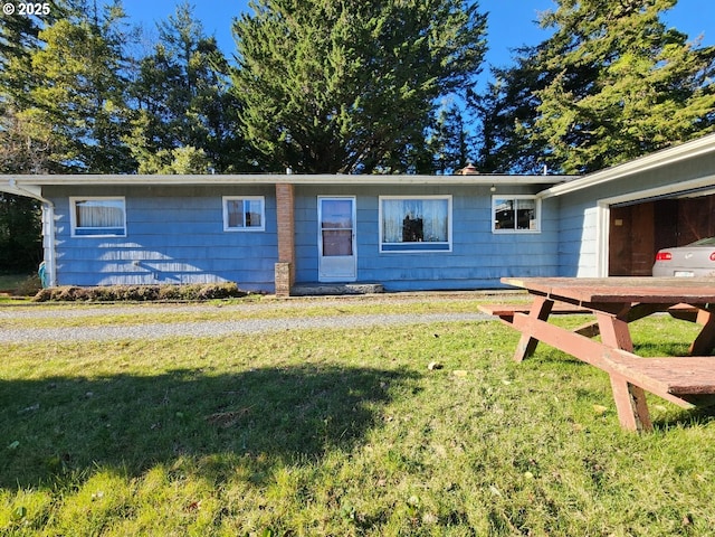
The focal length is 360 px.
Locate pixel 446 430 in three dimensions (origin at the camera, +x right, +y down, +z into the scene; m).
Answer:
(0.55, 1.00, 2.22)

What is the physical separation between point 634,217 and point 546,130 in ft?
29.0

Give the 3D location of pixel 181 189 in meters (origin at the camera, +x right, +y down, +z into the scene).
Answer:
(-4.37, -1.96, 8.85)

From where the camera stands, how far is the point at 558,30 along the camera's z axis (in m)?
19.0

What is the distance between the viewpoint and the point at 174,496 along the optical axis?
5.54 feet

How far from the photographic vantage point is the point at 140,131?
1686 cm

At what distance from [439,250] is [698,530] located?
8.27 m

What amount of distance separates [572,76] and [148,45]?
2264 cm

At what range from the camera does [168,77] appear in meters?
18.8

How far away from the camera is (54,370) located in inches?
134

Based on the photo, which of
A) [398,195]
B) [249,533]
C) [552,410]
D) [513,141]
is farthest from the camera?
[513,141]

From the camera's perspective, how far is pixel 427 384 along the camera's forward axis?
2914 millimetres

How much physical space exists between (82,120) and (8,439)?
19922mm

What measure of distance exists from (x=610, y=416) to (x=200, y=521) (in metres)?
2.45

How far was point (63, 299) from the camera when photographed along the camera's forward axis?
25.4ft

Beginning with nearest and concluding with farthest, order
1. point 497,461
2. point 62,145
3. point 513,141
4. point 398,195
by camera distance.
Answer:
point 497,461 → point 398,195 → point 62,145 → point 513,141

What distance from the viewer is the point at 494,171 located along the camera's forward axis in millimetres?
20297

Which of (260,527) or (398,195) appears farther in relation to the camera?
(398,195)

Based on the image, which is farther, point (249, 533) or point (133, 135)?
point (133, 135)

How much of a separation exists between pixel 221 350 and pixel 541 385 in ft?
10.6

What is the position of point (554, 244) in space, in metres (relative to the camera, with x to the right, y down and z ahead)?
(5.43, -0.66, 9.82)

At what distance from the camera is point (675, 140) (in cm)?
1473

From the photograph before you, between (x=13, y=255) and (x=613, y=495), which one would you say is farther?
(x=13, y=255)
